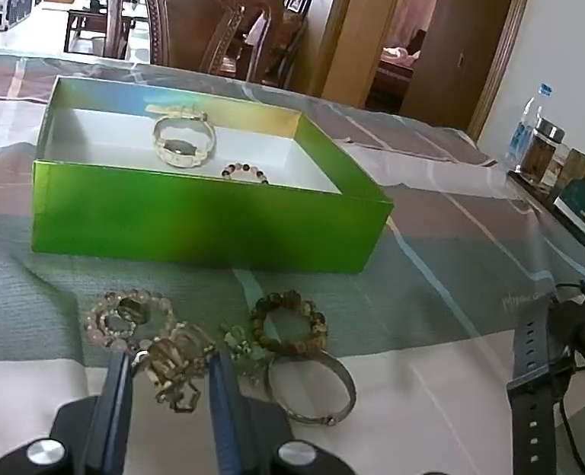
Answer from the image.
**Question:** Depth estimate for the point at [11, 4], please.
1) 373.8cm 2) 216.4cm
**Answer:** 1

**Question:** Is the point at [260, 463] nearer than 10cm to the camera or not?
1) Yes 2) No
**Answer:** 1

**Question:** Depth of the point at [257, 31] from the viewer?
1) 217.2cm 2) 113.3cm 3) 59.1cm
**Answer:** 2

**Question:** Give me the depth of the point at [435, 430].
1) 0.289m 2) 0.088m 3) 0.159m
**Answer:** 1

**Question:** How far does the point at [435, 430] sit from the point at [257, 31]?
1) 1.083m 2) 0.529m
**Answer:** 1

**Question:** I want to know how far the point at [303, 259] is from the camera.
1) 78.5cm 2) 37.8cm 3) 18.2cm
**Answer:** 2

